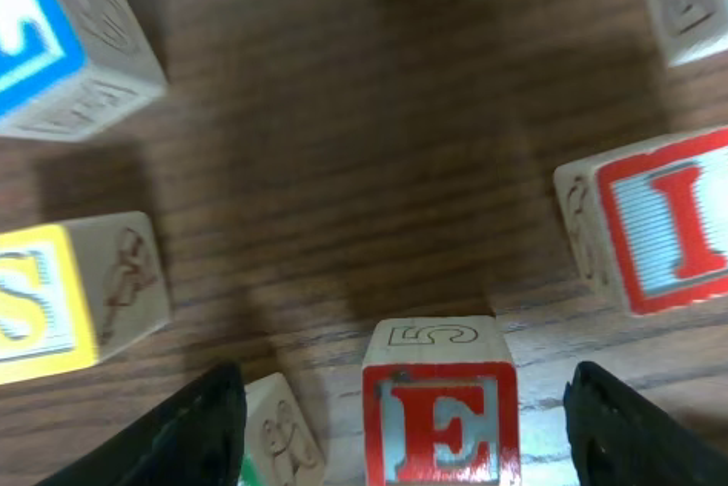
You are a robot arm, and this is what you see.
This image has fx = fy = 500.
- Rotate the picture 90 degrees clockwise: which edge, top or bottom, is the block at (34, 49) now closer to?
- Top
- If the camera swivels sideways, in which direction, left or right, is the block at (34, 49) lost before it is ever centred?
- Right
